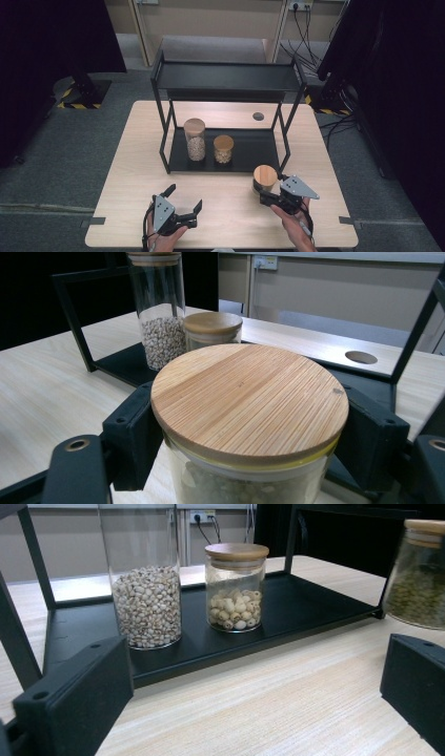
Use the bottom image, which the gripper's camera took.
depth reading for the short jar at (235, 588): 28.7 centimeters
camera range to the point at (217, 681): 23.6 centimeters
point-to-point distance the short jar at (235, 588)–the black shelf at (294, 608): 12.9 centimeters
